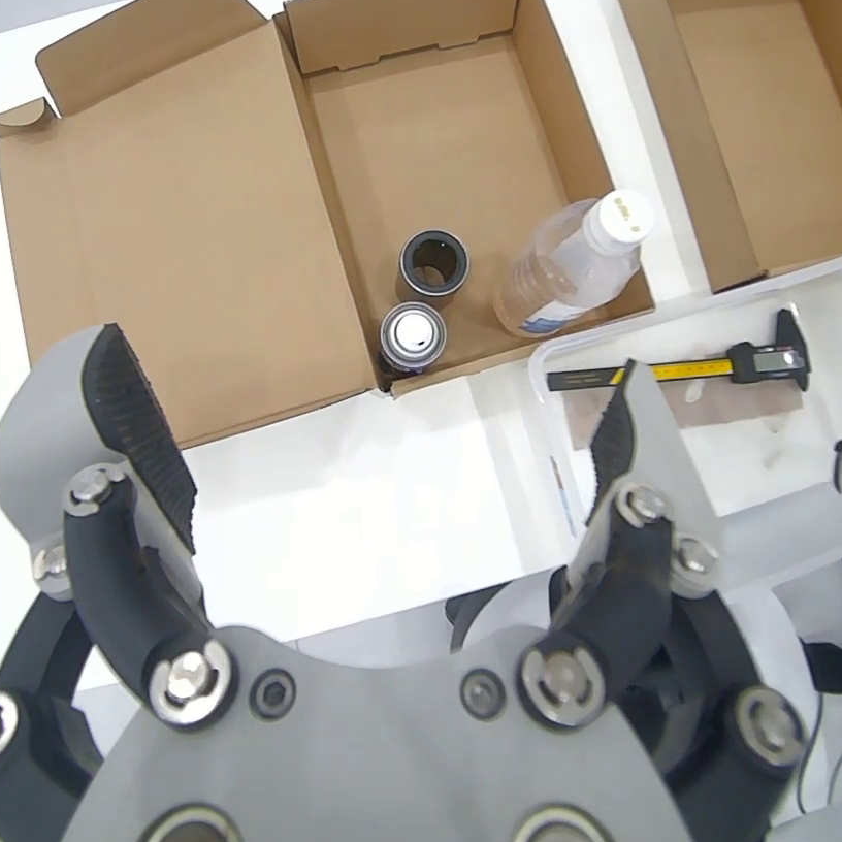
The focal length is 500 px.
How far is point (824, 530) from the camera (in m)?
0.352
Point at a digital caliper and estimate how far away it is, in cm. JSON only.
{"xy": [700, 365], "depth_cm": 41.7}
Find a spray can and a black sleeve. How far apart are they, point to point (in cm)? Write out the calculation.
Spray can: at (411, 332), depth ≈ 32.0 cm
Black sleeve: at (436, 265), depth ≈ 38.8 cm
Gap in the image plane ≈ 5.9 cm
Depth gap = 38.8 - 32.0 = 6.8 cm
Total distance = sqrt(gap in the image plane^2 + depth gap^2) = sqrt(5.9^2 + 6.8^2) = 9.0 cm
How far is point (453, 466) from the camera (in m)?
0.412
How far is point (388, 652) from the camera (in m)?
1.072
